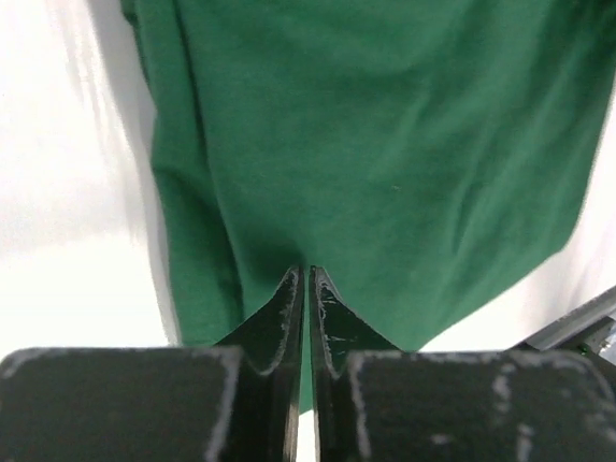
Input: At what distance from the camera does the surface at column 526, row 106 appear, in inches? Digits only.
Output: 8.1
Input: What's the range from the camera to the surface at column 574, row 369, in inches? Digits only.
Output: 1.4
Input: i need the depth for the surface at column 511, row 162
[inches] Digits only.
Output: 8.5
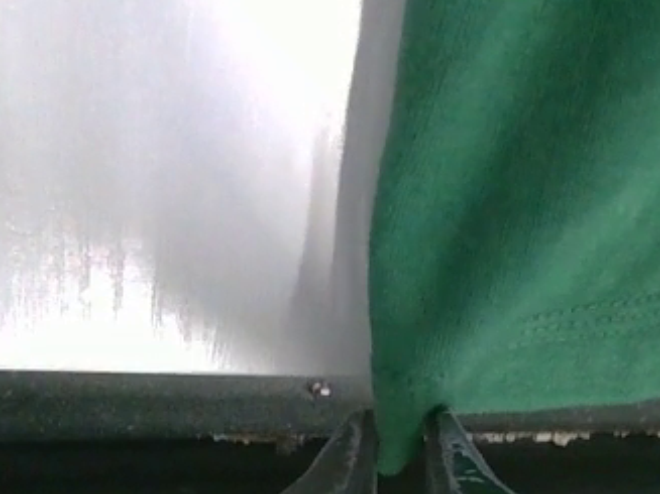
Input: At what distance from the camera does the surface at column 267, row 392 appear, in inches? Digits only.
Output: 6.4
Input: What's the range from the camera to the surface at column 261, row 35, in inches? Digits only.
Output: 4.3
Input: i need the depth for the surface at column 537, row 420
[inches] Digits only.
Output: 7.1
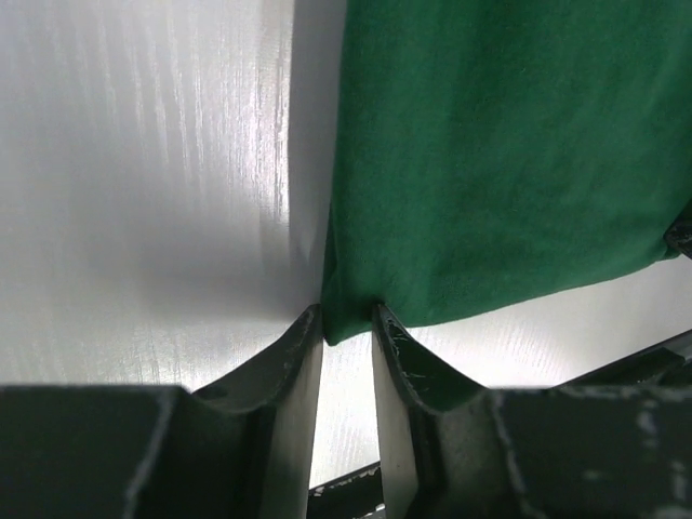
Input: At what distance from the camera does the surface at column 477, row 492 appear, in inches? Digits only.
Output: 1.5
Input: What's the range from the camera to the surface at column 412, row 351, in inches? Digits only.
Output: 3.9
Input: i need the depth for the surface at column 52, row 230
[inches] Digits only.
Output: 4.0
